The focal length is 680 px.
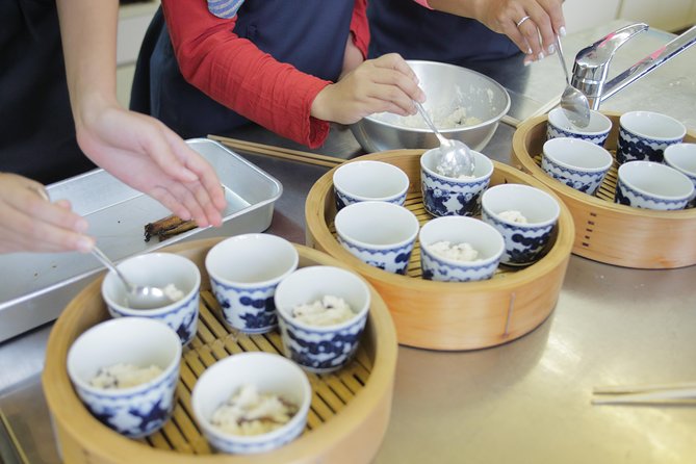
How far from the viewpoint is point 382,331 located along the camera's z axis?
792mm

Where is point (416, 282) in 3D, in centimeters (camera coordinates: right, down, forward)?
(9, 7, 88)

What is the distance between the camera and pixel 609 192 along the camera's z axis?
1229mm

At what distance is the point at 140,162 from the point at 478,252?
496mm

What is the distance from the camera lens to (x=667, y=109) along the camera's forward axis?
1.66 metres

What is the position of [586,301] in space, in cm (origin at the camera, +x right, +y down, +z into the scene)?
(36, 11, 104)

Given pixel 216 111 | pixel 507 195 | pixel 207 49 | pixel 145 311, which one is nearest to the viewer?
pixel 145 311

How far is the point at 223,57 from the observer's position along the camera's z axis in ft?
4.21

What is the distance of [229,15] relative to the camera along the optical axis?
130 cm

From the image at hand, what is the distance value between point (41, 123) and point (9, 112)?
72 millimetres

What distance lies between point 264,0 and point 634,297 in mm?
903

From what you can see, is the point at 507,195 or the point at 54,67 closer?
the point at 507,195

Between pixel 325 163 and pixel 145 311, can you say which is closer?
pixel 145 311

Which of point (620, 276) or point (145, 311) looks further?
point (620, 276)

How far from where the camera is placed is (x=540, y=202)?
3.44ft

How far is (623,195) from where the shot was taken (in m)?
1.09

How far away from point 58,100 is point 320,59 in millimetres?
582

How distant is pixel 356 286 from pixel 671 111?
3.86 ft

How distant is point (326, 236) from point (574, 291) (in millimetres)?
403

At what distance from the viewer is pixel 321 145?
1.38m

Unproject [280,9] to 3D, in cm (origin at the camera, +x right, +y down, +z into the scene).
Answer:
(-14, -46, 141)

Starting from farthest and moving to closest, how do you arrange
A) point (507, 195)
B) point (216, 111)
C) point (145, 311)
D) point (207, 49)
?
point (216, 111) → point (207, 49) → point (507, 195) → point (145, 311)

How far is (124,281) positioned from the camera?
2.72ft
